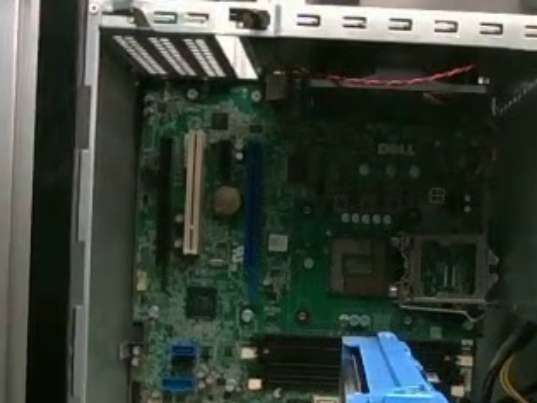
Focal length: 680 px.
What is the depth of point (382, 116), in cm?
47.3
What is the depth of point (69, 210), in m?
0.320
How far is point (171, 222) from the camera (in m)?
0.474
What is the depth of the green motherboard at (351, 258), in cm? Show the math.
Physical size: about 24.7 cm
Opposite edges: (135, 255), (491, 261)
Apparent size = sqrt((491 - 135)^2 + (261 - 255)^2) = 356 px
Depth = focal length * physical size / apparent size = 680 * 24.7 / 356 = 47.2 cm
